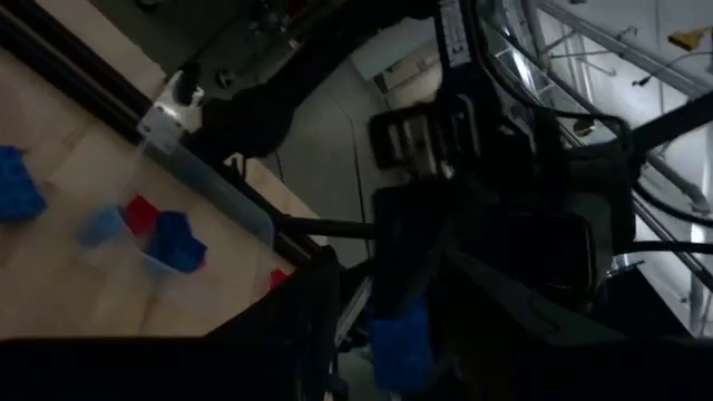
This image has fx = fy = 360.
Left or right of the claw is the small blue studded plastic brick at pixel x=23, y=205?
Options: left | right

left

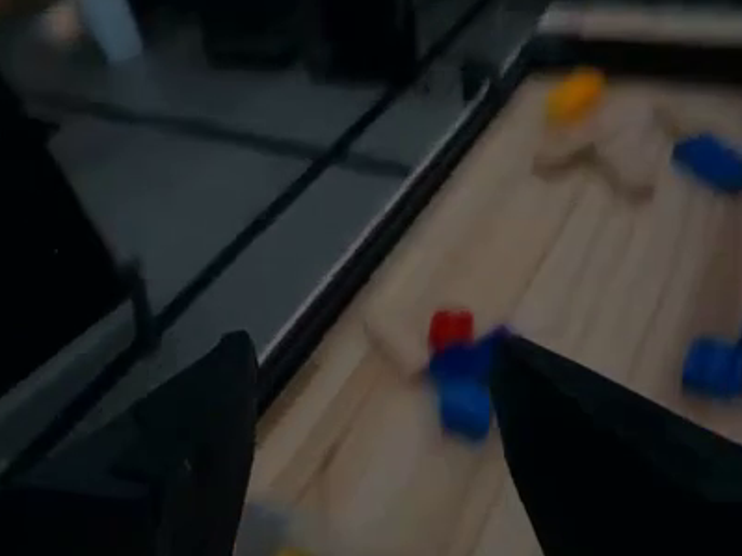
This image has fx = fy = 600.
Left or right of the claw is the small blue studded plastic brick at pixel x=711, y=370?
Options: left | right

right

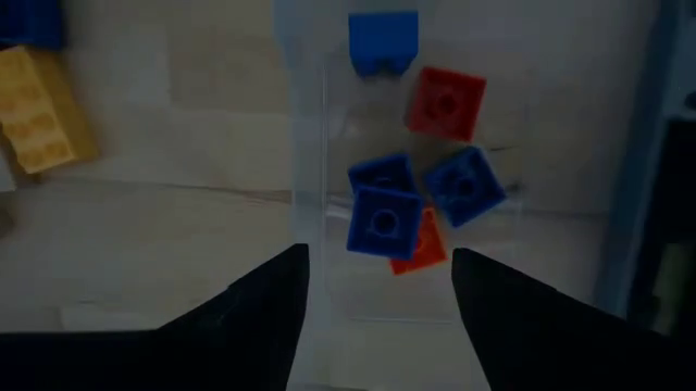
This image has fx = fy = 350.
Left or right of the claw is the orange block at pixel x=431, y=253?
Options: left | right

right

